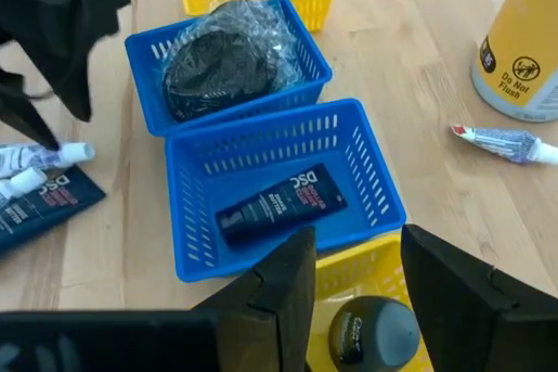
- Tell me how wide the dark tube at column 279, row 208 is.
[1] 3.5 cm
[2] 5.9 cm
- 1
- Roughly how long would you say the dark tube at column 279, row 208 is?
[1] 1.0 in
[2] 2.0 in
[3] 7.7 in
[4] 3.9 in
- 4
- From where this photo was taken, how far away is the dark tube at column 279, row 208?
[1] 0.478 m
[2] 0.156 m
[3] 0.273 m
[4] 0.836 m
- 3
